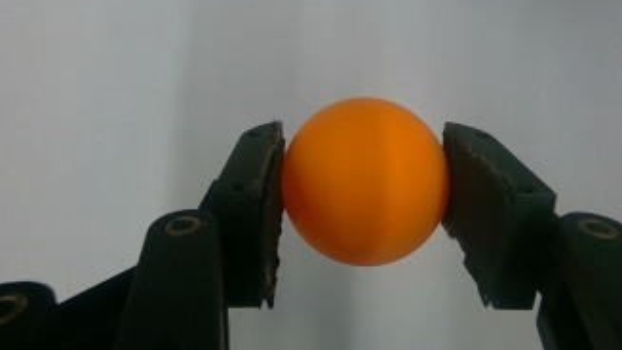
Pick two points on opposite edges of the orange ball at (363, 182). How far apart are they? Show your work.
True size ≈ 3.3 cm
Opposite edges: (307, 240), (422, 124)
Size in the image = √((422 - 307)² + (240 - 124)²) = 163 px
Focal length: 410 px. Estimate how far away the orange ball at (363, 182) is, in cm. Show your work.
Distance from the camera = focal length · true size / size in the image = 410 · 3.3 / 163 = 8.3 cm
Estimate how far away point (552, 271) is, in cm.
6.3
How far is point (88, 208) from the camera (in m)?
0.242
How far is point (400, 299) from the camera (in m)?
0.200
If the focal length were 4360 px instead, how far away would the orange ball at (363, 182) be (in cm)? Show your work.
Distance from the camera = focal length · true size / size in the image = 4360 · 3.3 / 163 = 88.3 cm
